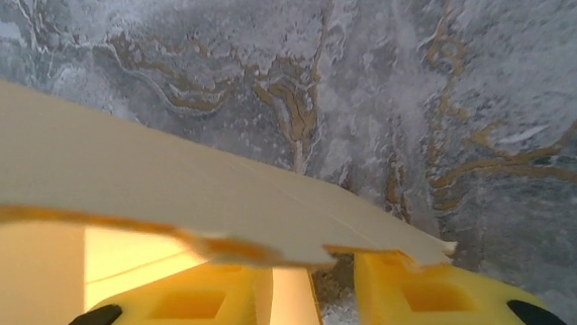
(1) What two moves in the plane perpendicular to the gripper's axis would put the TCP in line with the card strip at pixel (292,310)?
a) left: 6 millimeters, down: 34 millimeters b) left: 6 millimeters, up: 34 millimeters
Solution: a
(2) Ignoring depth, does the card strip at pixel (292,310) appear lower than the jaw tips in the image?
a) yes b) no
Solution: a
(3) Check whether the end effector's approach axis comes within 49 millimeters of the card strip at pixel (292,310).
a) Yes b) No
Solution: a
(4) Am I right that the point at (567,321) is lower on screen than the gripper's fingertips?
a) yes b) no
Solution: a
